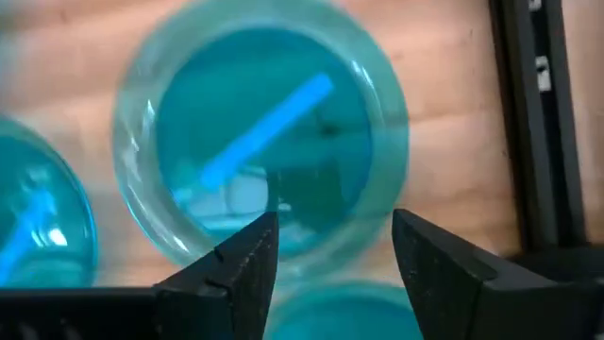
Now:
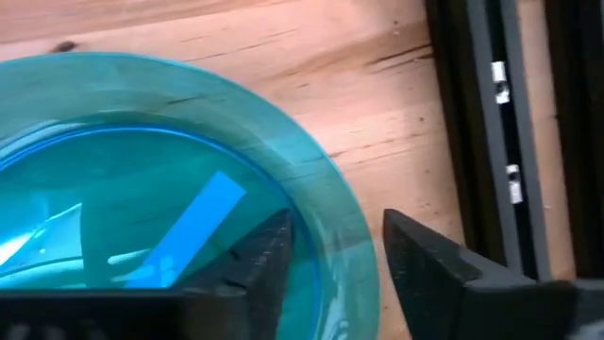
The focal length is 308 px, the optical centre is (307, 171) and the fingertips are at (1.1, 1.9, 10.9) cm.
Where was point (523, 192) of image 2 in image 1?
[551, 82]
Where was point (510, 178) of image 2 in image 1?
[538, 70]
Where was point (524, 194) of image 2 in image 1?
[552, 84]
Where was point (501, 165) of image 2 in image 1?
[529, 59]
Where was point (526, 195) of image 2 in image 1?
[553, 85]
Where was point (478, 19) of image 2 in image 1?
out of view
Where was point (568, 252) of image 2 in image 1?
out of view
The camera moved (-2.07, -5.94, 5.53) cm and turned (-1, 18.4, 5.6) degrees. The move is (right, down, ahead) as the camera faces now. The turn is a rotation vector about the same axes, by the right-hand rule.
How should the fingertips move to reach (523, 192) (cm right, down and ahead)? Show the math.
Match in image 1: (551, 82)
Lens distortion: small
Without the rotation = (551, 82) rotated by (1, -18.4, -5.6) degrees = (412, 76)
Parallax in y = 76 − 192 = -116 px
Pixels from centre = 76 − 171 = -95 px
Depth = (focal length × move down − pixels from centre × move ahead) ÷ parallax = (308 × (-5.94) − (-95) × 5.53) ÷ (-116) = (-1829.52 − (-525.35)) ÷ (-116) = -1304.17 ÷ (-116) = 11.2 cm
Right of the camera = (x − centre x) × depth ÷ focal length = (523 − 307) × 11.2 ÷ 308 = 7.9 cm
Down from the camera = (y − centre y) × depth ÷ focal length = (192 − 171) × 11.2 ÷ 308 = 0.8 cm
Offset = (right, down, depth) − fingertips = (7.9, 0.8, 11.2) − (1.1, 1.9, 10.9) = (6.8, -1.1, 0.3) cm
Is that point where the fingertips would close? no
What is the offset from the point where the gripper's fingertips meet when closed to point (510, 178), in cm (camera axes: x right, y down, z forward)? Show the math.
Match in image 1: (538, 70)
Lens distortion: small
Without the rotation = (538, 70) rotated by (1, -18.4, -5.6) degrees = (402, 66)
Parallax in y = 66 − 178 = -112 px
Pixels from centre = 66 − 171 = -105 px
Depth = (focal length × move down − pixels from centre × move ahead) ÷ parallax = (308 × (-5.94) − (-105) × 5.53) ÷ (-112) = (-1829.52 − (-580.65)) ÷ (-112) = -1248.87 ÷ (-112) = 11.2 cm
Right of the camera = (x − centre x) × depth ÷ focal length = (510 − 307) × 11.2 ÷ 308 = 7.4 cm
Down from the camera = (y − centre y) × depth ÷ focal length = (178 − 171) × 11.2 ÷ 308 = 0.3 cm
Offset = (right, down, depth) − fingertips = (7.4, 0.3, 11.2) − (1.1, 1.9, 10.9) = (6.3, -1.6, 0.3) cm
Is that point where the fingertips would close? no
